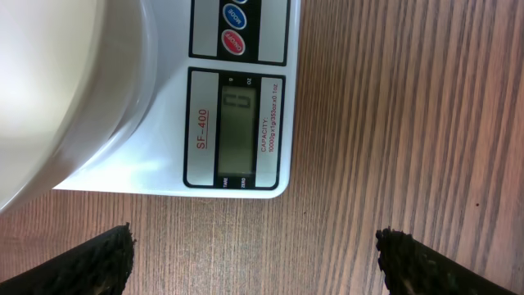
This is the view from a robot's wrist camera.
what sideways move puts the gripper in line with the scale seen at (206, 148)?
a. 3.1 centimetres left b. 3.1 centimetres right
a.
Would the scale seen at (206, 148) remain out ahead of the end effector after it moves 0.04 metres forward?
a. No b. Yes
b.
